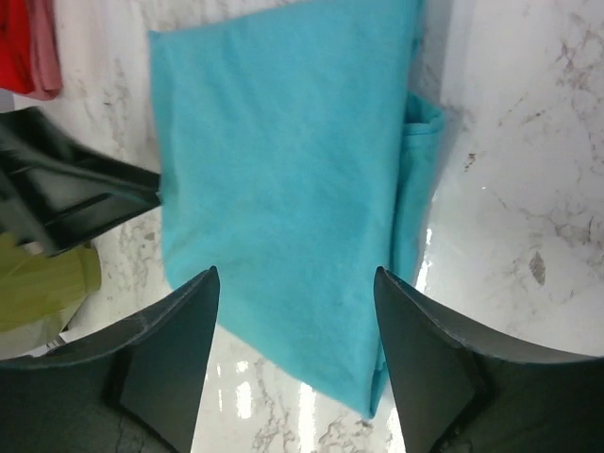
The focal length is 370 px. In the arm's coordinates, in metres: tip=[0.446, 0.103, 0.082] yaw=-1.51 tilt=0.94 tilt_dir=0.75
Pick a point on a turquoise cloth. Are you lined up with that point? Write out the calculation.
Turquoise cloth: pixel (286, 139)
Spot straight below the gripper: (372, 249)
Error right in the picture: about -0.059 m
Error up in the picture: about 0.058 m
Picture right, in the arm's axes = (cos(yaw), sin(yaw)) = (cos(-1.51), sin(-1.51)) = (0.061, -0.998)
Picture up, in the arm's axes = (-sin(yaw), cos(yaw)) = (0.998, 0.061)
Move = error right * picture right + error up * picture up = -0.059 * (0.061, -0.998) + 0.058 * (0.998, 0.061) = (0.054, 0.062) m
Target = tip + move = (0.446, 0.103) + (0.054, 0.062) = (0.500, 0.165) m
Length of the move = sqrt(0.054^2 + 0.062^2) = 0.082 m
Lined up (within 0.02 m)? 0.082 >= 0.02, so no
